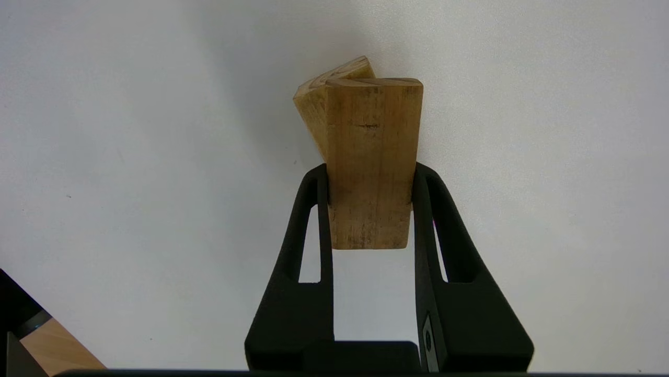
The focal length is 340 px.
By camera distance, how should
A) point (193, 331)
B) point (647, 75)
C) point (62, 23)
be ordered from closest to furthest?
point (62, 23), point (647, 75), point (193, 331)

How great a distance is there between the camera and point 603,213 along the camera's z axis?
219mm

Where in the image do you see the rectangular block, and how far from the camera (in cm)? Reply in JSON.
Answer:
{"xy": [372, 156], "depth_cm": 12.5}

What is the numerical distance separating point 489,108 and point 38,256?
0.943ft

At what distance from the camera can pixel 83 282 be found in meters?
0.221

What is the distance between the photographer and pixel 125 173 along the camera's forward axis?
7.66 inches

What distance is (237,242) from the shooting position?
0.217m

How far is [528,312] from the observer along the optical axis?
0.251 metres

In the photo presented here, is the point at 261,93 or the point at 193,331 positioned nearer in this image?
the point at 261,93

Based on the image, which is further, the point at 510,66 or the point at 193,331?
the point at 193,331

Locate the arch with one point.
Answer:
(319, 96)

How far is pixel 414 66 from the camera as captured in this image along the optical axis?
17.8 centimetres

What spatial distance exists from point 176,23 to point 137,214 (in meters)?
0.113

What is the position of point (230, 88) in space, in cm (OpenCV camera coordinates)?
(-5.6, -5.5, 17.8)

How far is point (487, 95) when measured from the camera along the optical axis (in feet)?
0.608

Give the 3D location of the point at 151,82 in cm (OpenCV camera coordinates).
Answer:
(-9.7, -5.7, 17.6)

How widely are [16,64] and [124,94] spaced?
0.164ft

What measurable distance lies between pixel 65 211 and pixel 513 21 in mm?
274

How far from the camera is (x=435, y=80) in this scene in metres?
0.181
